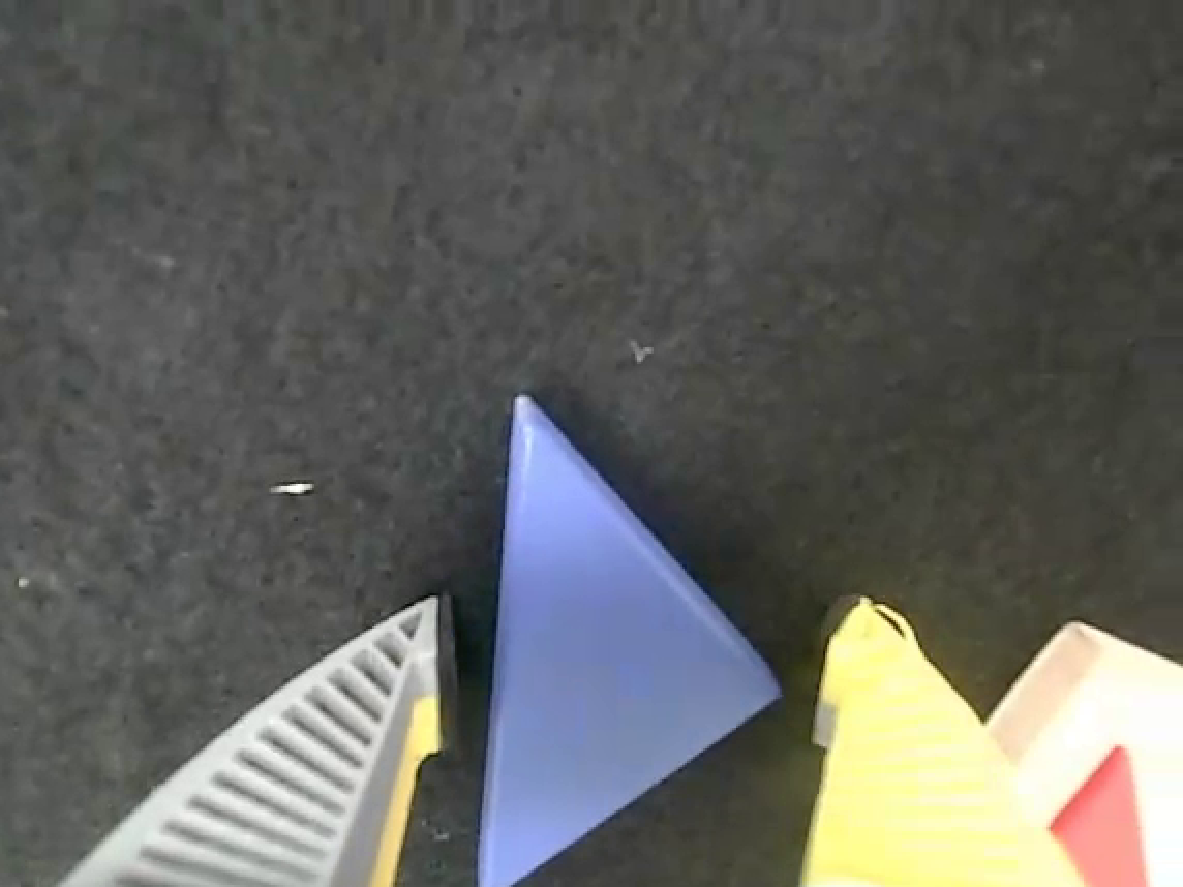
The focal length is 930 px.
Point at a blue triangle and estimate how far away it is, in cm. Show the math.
Position in the image: (625, 673)
Edge pixels: (497, 647), (765, 668)
Apparent span = sqrt((765 - 497)^2 + (668 - 647)^2) = 269 px
Physical span: about 3.2 cm
Depth = focal length * physical span / apparent span = 930 * 3.2 / 269 = 11.1 cm
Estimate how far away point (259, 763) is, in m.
0.09
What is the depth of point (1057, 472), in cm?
11.0
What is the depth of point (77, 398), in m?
0.10
